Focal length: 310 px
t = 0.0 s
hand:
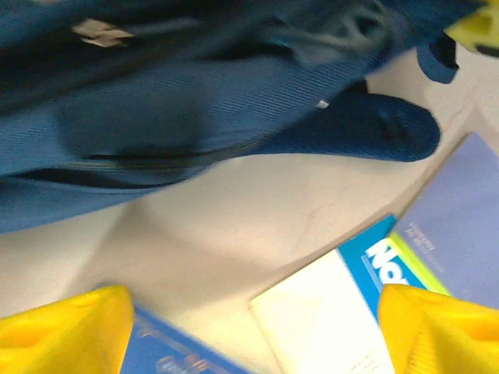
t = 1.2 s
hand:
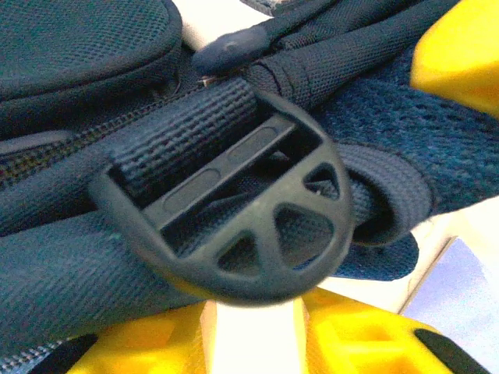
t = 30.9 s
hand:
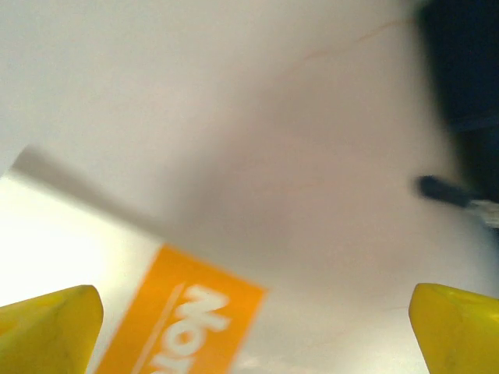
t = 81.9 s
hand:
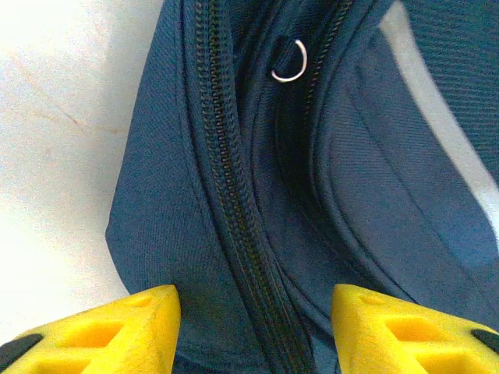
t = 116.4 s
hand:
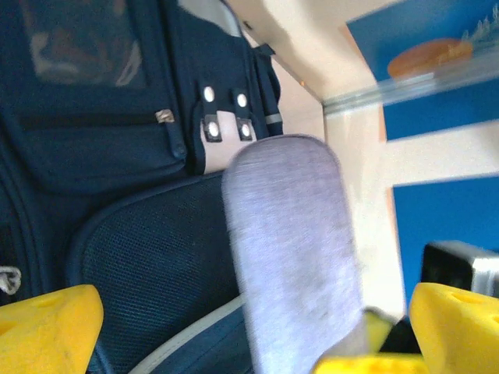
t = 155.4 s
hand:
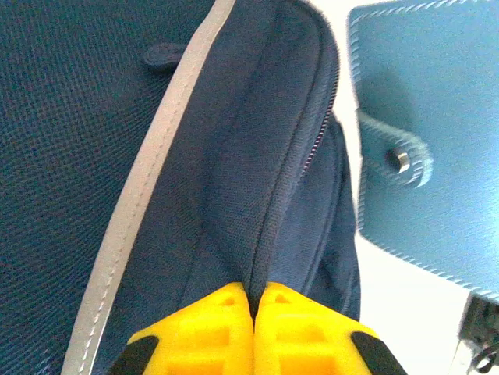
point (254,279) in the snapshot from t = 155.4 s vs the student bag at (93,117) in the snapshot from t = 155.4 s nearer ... Point (254,279) in the snapshot from t = 155.4 s.
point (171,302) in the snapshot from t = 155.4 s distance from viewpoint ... 11.6 cm.
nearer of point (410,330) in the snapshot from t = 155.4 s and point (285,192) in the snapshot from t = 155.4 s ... Point (285,192) in the snapshot from t = 155.4 s.
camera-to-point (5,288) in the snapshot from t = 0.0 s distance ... 18.0 cm.
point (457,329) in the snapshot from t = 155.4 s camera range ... 35.4 cm.
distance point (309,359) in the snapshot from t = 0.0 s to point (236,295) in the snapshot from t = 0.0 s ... 6.8 cm.
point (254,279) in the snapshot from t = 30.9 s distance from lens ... 16.3 cm.
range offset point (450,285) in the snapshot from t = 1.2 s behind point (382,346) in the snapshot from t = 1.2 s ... 20.6 cm.
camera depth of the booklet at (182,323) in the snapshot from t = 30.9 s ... 15.7 cm.
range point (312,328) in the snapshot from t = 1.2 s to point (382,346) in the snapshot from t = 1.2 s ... 1.5 cm.
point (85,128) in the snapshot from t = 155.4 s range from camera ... 13.3 cm.
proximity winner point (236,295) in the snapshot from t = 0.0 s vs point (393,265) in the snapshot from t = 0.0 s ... Point (236,295) in the snapshot from t = 0.0 s.
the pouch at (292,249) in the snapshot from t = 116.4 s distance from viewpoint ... 14.2 cm.
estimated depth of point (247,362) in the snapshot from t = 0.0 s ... 20.1 cm.
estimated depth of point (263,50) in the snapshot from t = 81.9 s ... 10.9 cm.
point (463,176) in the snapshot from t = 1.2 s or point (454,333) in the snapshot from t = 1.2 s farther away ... Point (454,333) in the snapshot from t = 1.2 s.
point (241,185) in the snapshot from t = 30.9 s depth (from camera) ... 16.0 cm.
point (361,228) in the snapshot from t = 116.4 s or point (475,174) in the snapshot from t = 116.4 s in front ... Point (475,174) in the snapshot from t = 116.4 s.
